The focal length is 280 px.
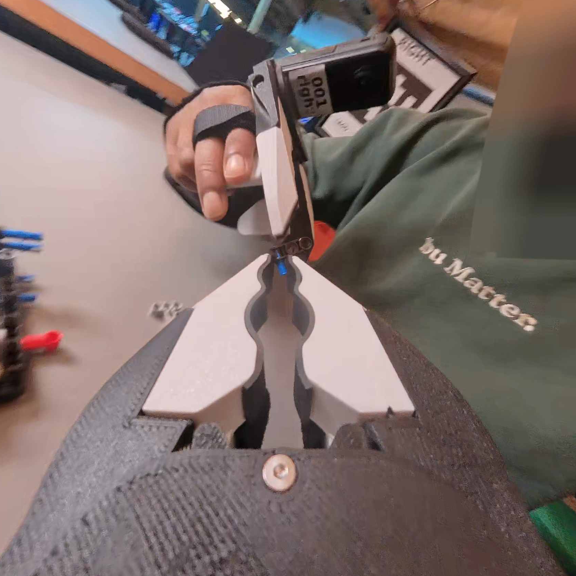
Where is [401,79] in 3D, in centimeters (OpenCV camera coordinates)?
(27.8, -51.1, 67.4)

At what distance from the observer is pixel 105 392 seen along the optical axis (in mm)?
67

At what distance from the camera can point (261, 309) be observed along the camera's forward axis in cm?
10.7

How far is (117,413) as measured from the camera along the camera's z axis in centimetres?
6.3

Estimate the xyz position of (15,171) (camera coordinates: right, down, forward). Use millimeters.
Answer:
(-227, -98, 223)

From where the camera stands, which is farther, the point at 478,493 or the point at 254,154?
the point at 254,154

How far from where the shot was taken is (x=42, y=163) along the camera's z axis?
24.8cm

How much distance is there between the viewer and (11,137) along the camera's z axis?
24.9 centimetres

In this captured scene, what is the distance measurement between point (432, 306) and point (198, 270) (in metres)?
0.235

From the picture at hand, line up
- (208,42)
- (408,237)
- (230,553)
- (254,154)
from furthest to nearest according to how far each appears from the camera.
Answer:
(208,42)
(408,237)
(254,154)
(230,553)

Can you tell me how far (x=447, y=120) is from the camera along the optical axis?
1.131ft

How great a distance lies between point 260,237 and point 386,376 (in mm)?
370

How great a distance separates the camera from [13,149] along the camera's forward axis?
0.239 m

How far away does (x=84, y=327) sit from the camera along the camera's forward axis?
0.557ft

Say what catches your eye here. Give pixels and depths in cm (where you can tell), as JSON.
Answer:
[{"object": "pale grey table", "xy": [59, 168], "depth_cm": 25.9}, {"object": "green sleeve", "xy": [415, 203], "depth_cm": 32.0}, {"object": "blue pin", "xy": [281, 268]}, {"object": "short black beam", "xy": [297, 245], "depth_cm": 17.3}]

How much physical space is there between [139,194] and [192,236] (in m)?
0.075

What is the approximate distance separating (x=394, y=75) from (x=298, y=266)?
18.8 centimetres

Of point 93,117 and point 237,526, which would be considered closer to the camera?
point 237,526
